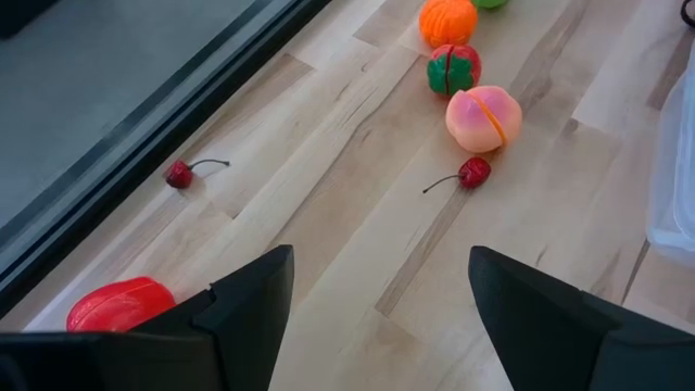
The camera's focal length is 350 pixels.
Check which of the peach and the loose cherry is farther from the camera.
The loose cherry lies farther out.
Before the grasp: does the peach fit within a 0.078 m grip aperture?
yep
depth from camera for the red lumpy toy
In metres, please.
Looks like 0.224 m.
